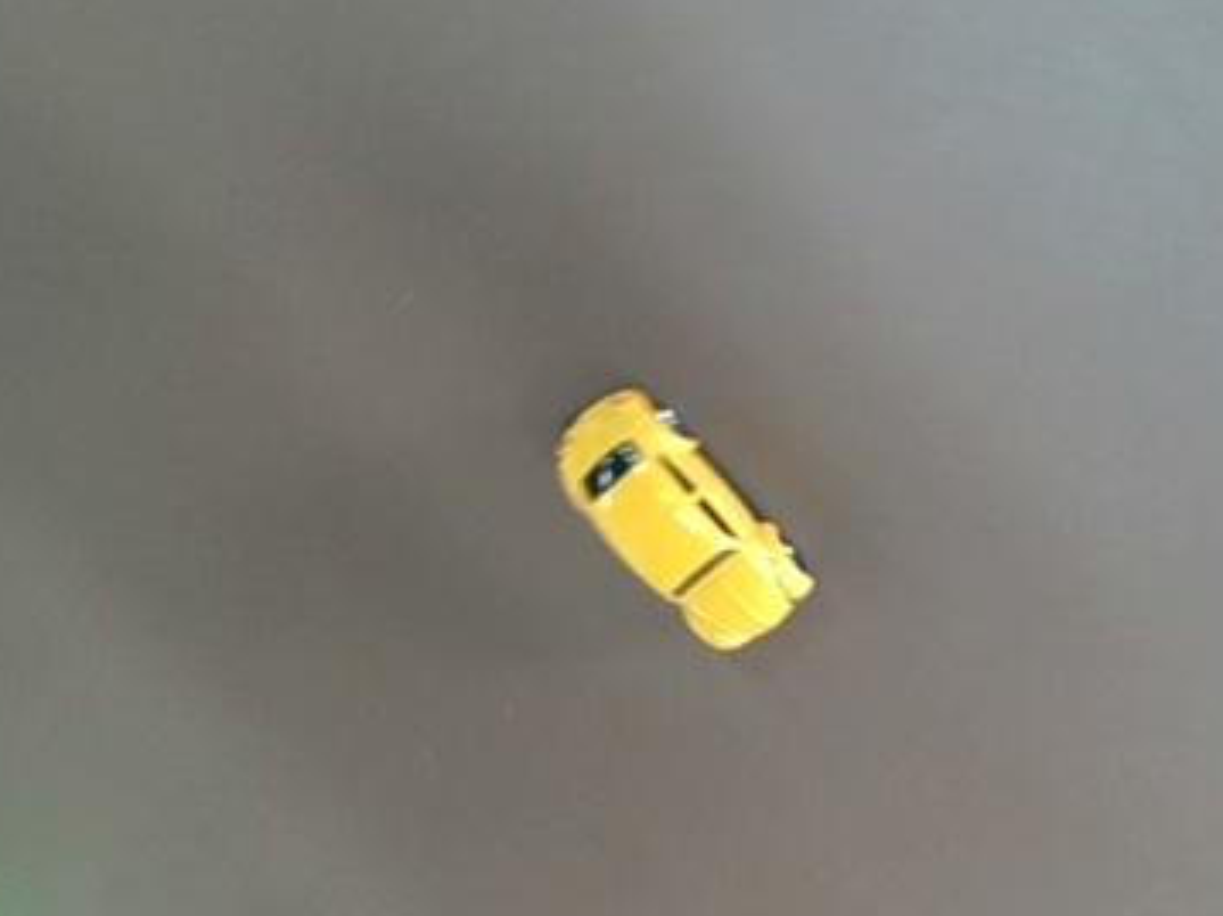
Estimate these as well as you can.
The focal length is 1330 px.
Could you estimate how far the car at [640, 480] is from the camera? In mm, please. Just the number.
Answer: 468
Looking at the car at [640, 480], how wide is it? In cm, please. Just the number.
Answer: 4.7
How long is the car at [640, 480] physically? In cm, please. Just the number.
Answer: 10.4
